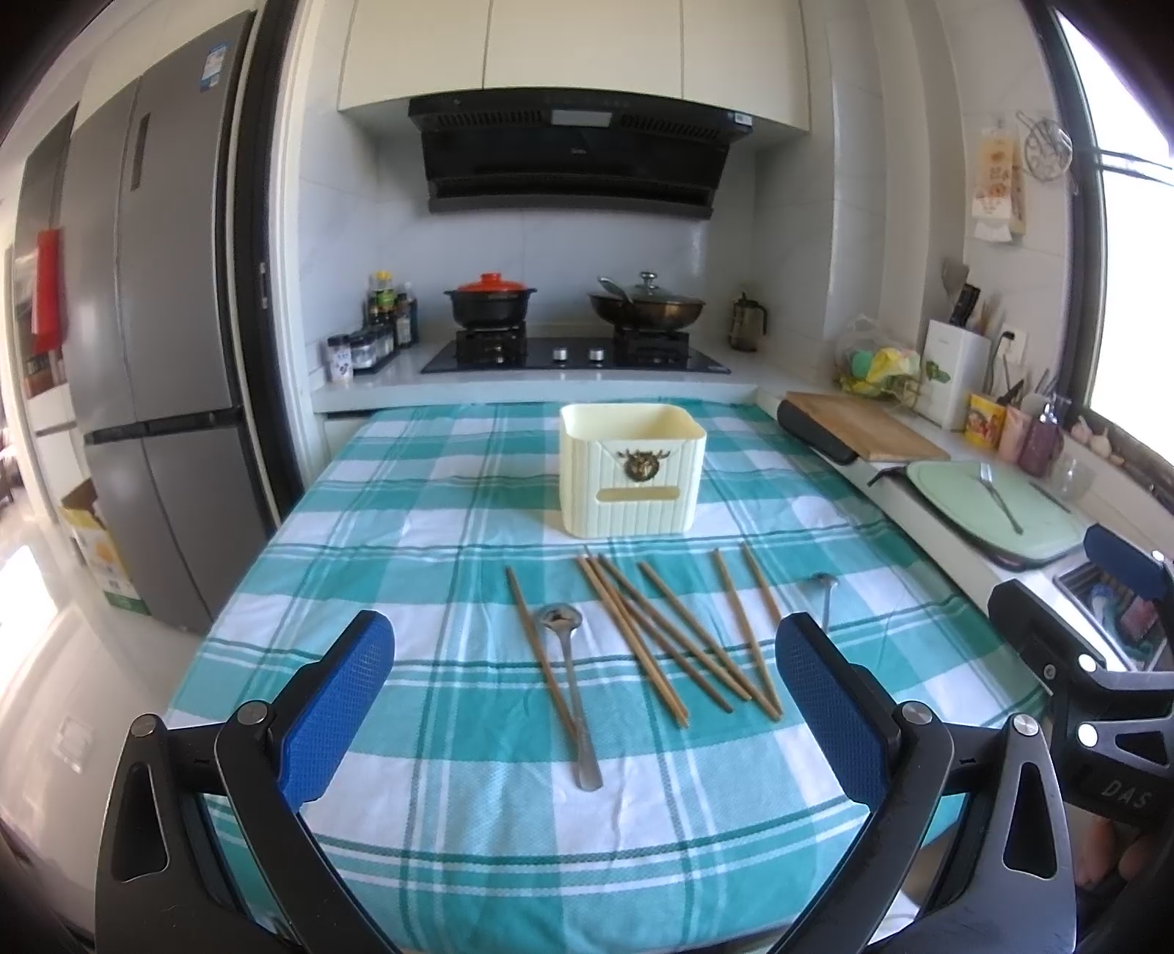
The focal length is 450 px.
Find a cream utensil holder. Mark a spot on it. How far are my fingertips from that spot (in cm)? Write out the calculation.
Where the fingertips would meet: pixel (582, 604), depth ≈ 13.1 cm
Cream utensil holder: pixel (629, 461), depth ≈ 48.8 cm
Ahead = object depth - fingertip depth = 48.8 - 13.1 = 35.7 cm
Right of the fingertips ≈ 5.0 cm
Down from the fingertips ≈ -6.1 cm
Straight-line distance = √(ahead² + right² + down²) = √(35.7² + 5.0² + (-6.1)²) = 36.6 cm
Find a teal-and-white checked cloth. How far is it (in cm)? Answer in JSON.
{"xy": [454, 820], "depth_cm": 22.8}
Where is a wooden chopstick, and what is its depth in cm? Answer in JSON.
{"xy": [527, 621], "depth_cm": 40.6}
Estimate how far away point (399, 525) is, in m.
0.540
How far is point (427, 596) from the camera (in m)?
0.429
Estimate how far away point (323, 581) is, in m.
0.432
